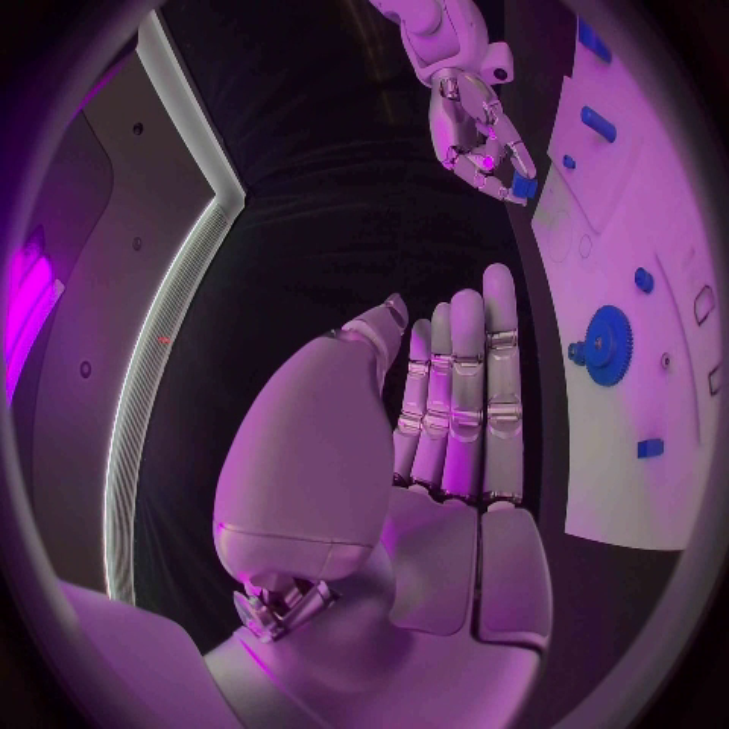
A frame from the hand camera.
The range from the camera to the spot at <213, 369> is 84.6 cm.
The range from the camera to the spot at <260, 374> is 79.7 cm.
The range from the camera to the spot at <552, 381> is 20.9 cm.
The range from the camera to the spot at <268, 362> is 80.5 cm.
